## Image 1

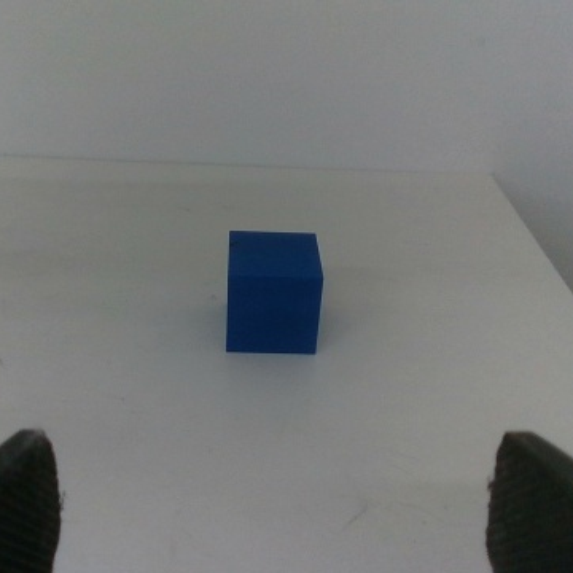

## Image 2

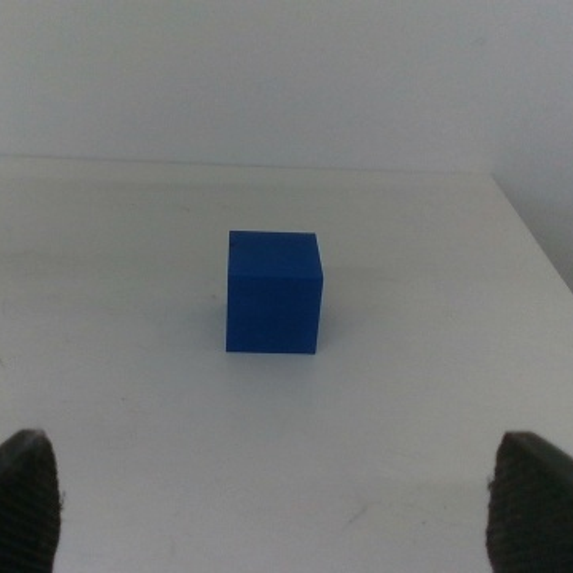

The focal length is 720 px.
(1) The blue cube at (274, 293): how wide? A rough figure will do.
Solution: About 2 inches.
